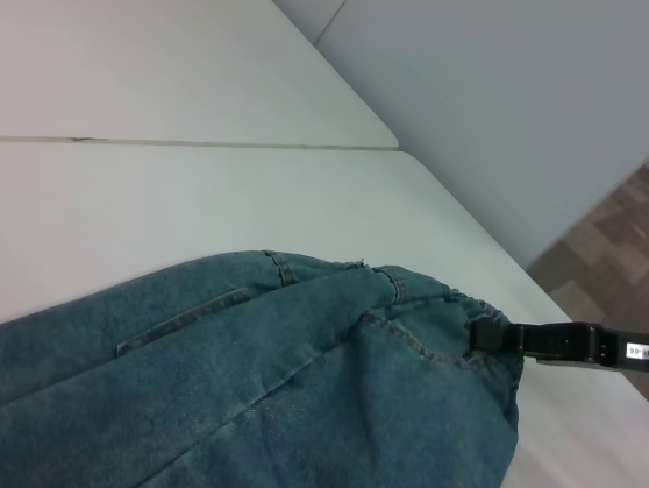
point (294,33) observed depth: 893 mm.
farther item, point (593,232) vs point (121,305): Point (593,232).
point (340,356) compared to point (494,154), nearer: Point (340,356).
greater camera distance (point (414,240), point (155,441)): Point (414,240).
